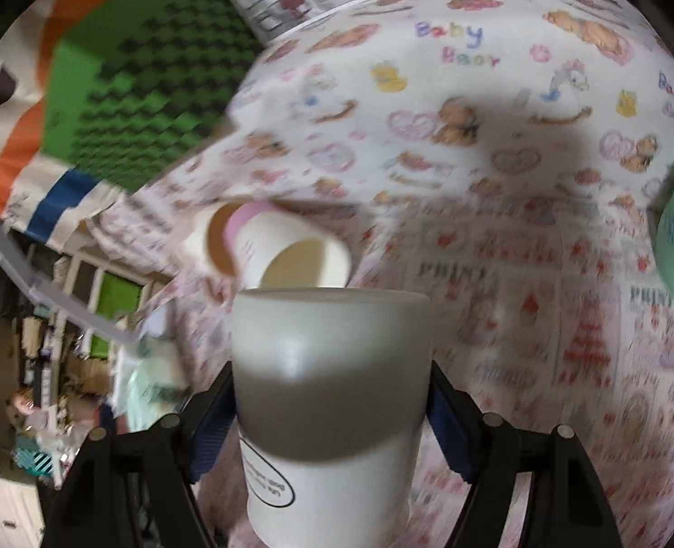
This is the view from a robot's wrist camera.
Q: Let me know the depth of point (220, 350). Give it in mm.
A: 283 millimetres
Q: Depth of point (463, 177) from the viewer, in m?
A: 0.176 metres
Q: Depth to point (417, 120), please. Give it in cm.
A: 13.6 centimetres
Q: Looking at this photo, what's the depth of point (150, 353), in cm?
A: 28.2 centimetres
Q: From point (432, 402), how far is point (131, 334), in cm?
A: 48.8 centimetres
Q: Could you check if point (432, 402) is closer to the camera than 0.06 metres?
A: No
